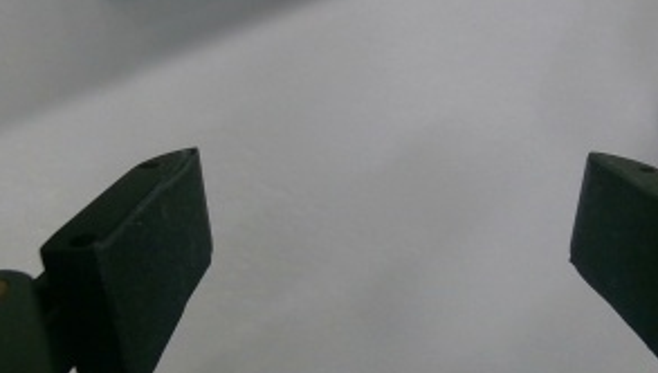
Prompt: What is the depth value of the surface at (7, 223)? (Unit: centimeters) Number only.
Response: 17.7

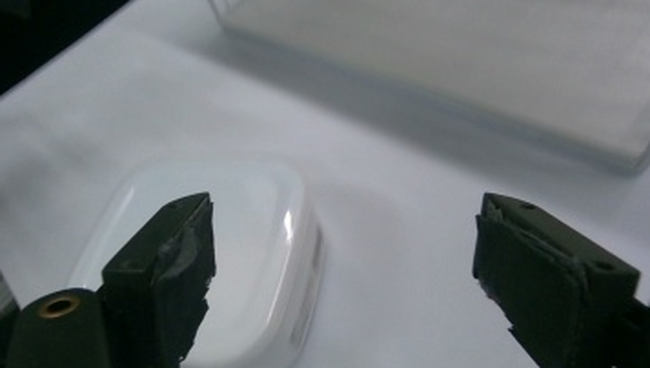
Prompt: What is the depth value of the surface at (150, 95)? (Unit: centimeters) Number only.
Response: 39.8

